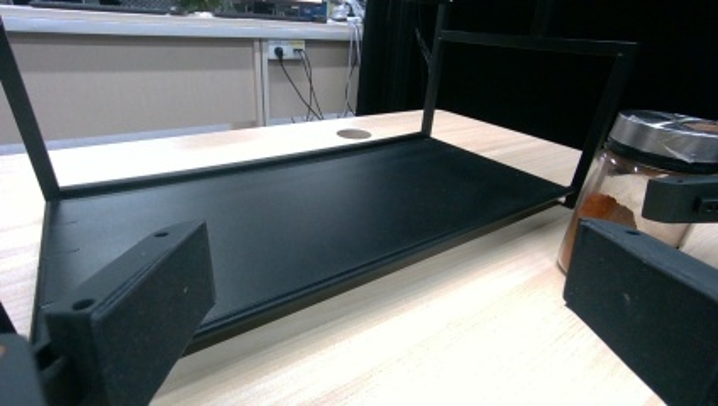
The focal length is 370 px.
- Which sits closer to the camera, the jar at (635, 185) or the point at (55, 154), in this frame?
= jar at (635, 185)
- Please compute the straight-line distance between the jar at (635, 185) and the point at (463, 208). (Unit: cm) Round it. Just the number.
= 12
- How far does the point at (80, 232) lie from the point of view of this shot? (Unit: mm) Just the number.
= 228
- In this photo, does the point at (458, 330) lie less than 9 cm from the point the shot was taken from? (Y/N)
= N
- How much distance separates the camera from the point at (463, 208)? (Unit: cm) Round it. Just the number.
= 29
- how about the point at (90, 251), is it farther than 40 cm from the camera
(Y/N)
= N
